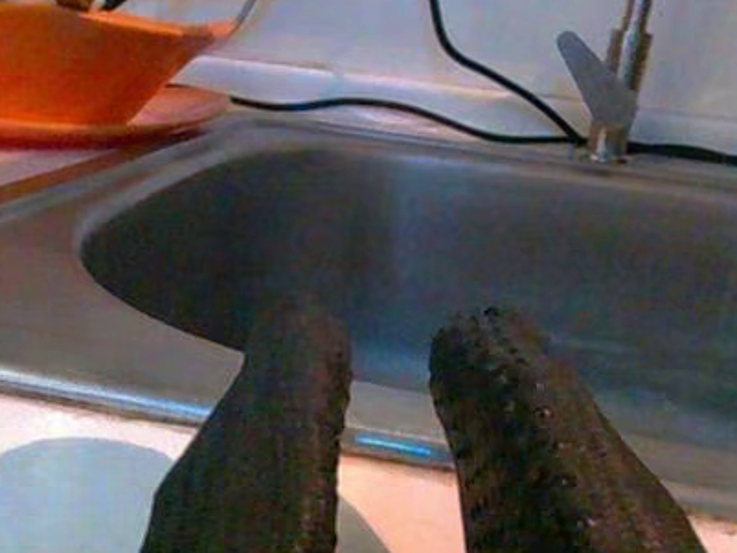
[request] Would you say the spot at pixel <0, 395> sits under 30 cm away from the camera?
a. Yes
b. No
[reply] a
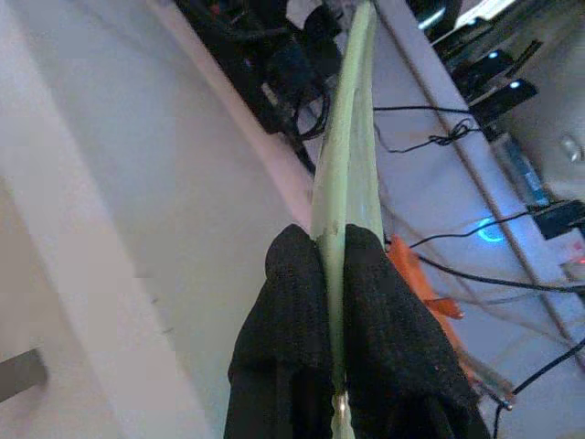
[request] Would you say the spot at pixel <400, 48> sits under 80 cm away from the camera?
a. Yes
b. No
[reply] a
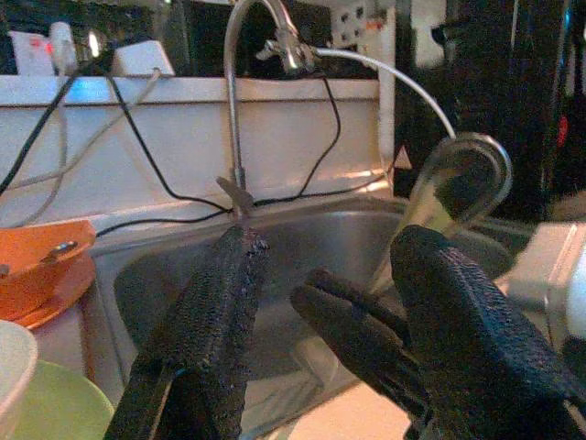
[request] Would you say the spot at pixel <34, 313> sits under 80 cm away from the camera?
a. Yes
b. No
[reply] a
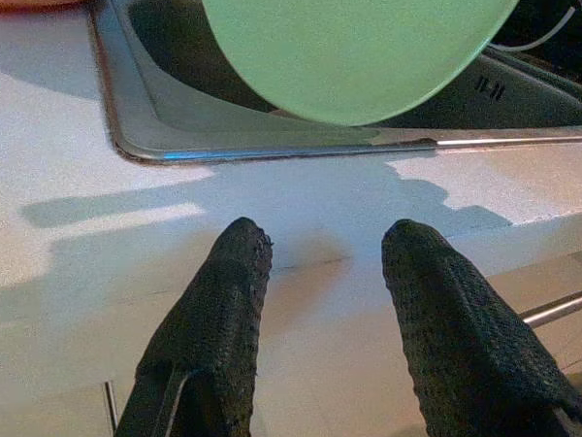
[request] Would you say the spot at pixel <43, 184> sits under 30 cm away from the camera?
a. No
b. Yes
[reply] b
